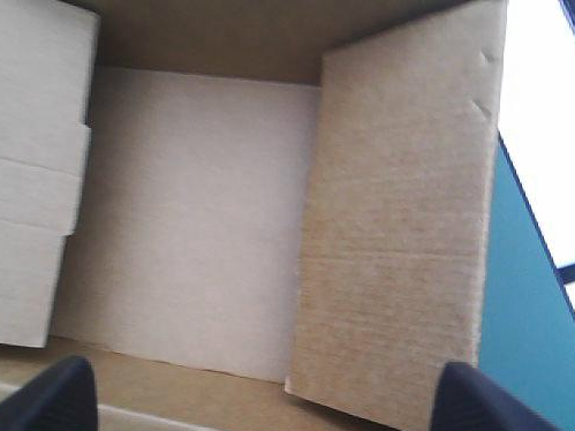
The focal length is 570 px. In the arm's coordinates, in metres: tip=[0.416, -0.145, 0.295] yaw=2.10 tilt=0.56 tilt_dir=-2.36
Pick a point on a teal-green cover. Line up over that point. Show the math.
Teal-green cover: at (535, 352)
Going straight down, the gripper lands at: (317, 372)
Offset right in the picture ≈ 0.118 m
Offset up in the picture ≈ 0.014 m
Picture right, in the arm's axes = (cos(yaw), sin(yaw)) = (cos(2.10), sin(2.10)) = (-0.505, 0.863)
Picture up, in the arm's axes = (-sin(yaw), cos(yaw)) = (-0.863, -0.505)
Move = offset right × picture right + offset up × picture up = 0.118 × (-0.505, 0.863) + 0.014 × (-0.863, -0.505) = (-0.072, 0.095) m
Goal = tip + move = (0.416, -0.145) + (-0.072, 0.095) = (0.344, -0.050) m
Distance to move = √((-0.072)² + 0.095²) = 0.119 m
Lined up before the move (within 0.02 m)? 0.119 ≥ 0.02, so no
